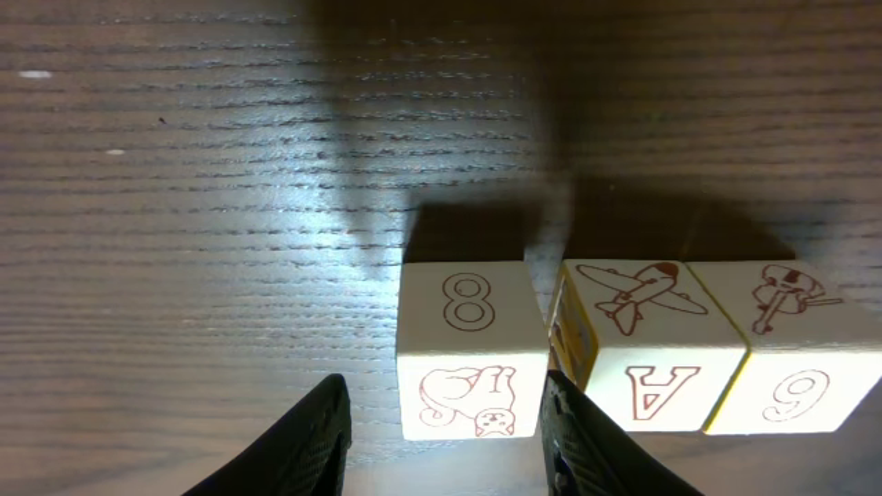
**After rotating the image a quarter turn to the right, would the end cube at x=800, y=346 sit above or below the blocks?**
below

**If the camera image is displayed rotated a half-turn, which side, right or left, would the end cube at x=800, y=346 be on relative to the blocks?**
left

